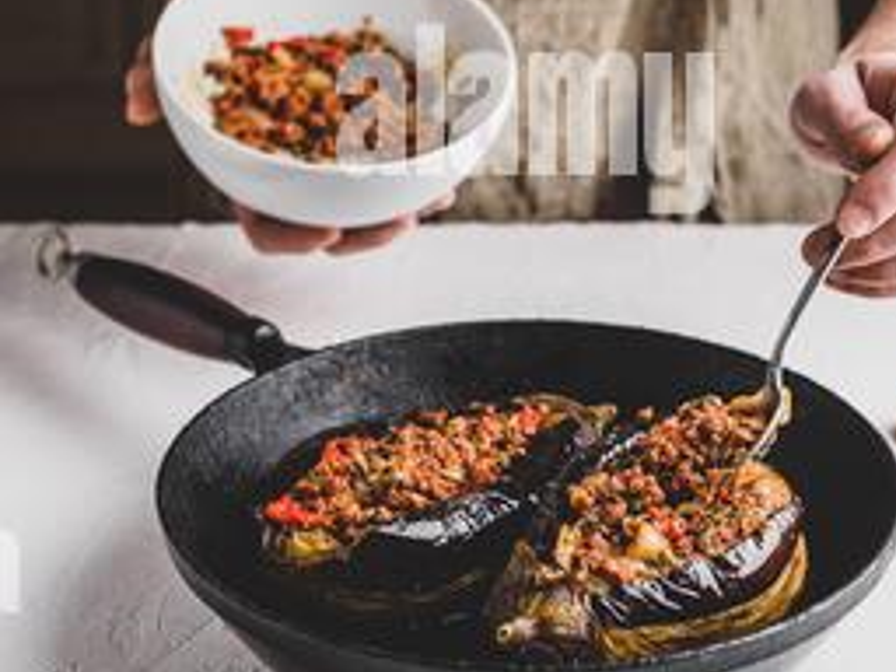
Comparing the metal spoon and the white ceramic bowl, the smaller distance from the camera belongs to the metal spoon.
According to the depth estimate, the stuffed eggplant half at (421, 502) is 111 cm from the camera.
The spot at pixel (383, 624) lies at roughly 105 cm from the camera.
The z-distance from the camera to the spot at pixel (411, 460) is 114 cm.
